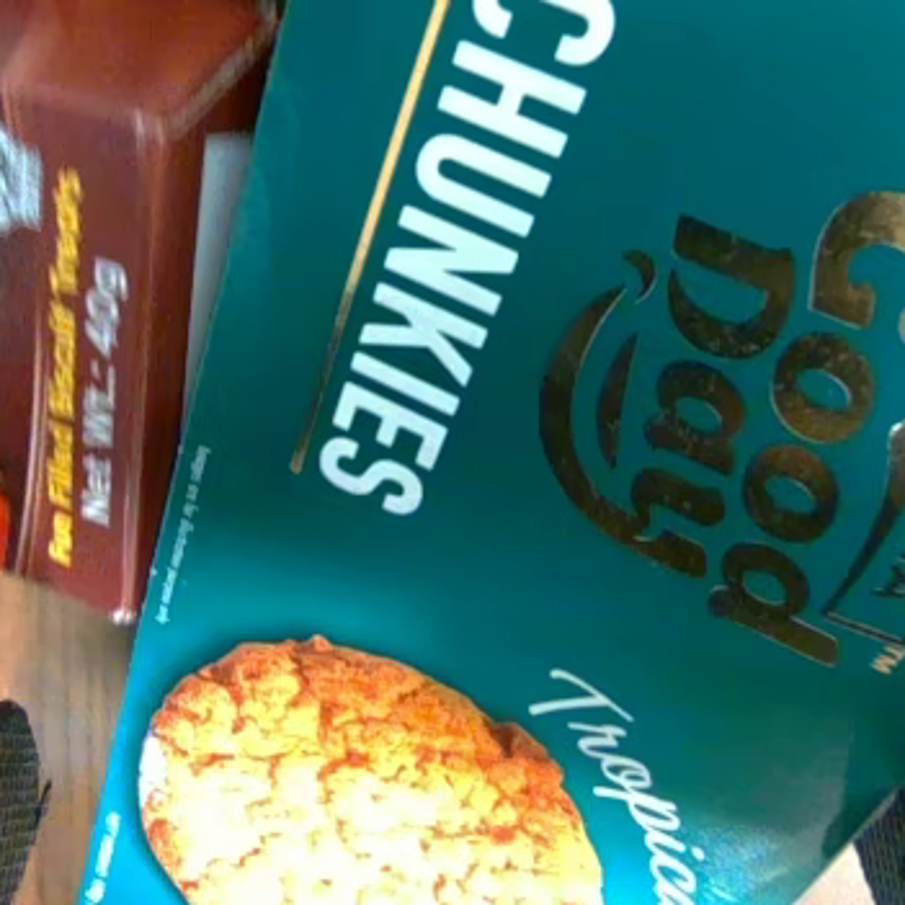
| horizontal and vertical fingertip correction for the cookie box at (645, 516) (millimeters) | 19 right, 38 up |
